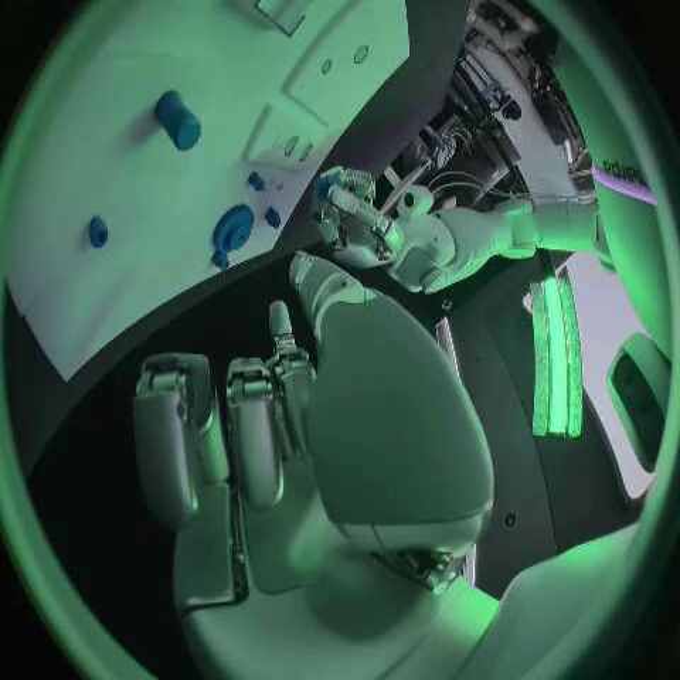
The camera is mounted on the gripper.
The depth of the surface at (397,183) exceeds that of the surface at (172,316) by 1.090 m.
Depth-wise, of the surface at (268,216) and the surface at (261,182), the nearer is the surface at (261,182).
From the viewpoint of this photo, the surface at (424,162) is 1.153 m away.
